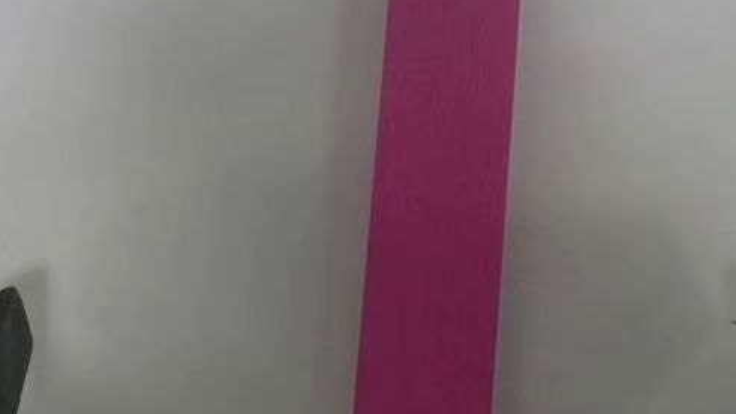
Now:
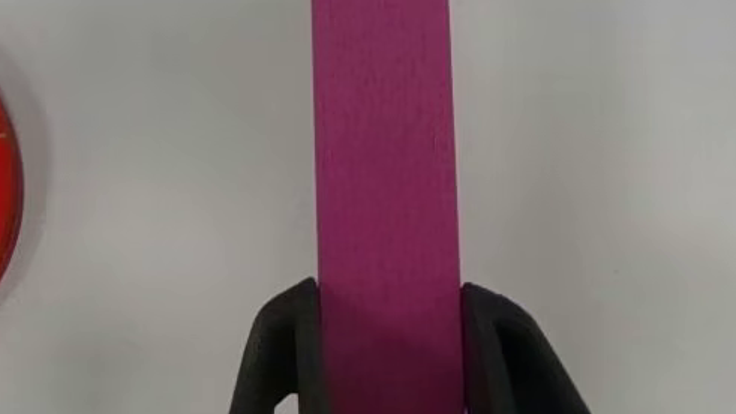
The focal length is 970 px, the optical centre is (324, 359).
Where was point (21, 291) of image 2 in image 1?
out of view
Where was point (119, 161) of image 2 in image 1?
out of view
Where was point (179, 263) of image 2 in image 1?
out of view
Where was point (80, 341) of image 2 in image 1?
out of view
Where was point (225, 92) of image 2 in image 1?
out of view
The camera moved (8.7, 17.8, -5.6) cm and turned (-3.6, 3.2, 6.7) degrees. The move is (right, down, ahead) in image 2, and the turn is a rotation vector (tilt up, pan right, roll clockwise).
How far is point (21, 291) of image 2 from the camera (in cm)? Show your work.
In image 1: out of view, so can't triangulate
Depth ≈ 18.2 cm
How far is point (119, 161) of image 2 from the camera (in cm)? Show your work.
In image 1: out of view, so can't triangulate
Depth ≈ 18.4 cm
